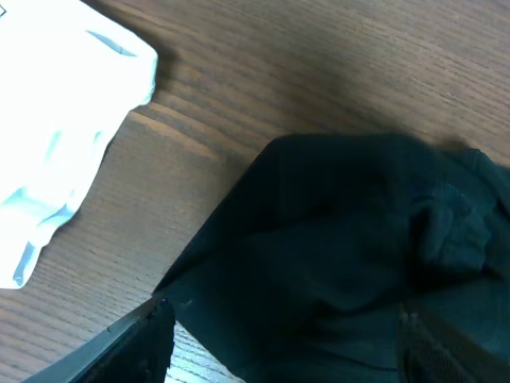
The gap between the jaw tips and the cloth at x=47, y=70 is about 7.1 inches.
Distance from the fingertips to the dark fabric at x=363, y=223: 5.1 inches.
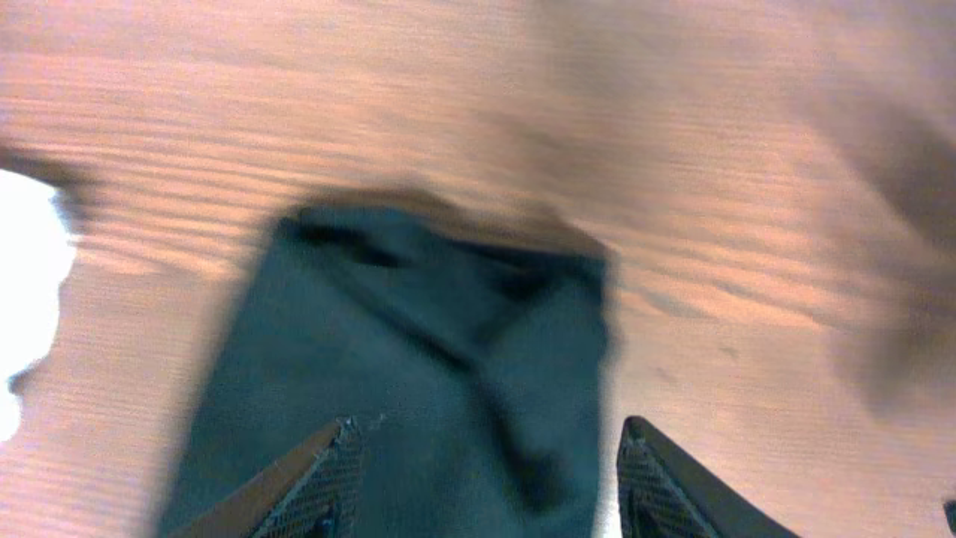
The gap between the jaw tips and the dark fabric at x=416, y=331 is about 7.6 inches.
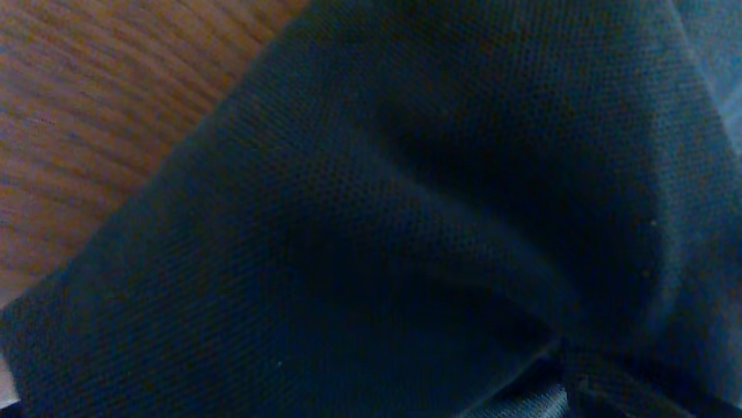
The gap between the jaw tips and the dark fabric at x=446, y=201 is about 1.8 inches.
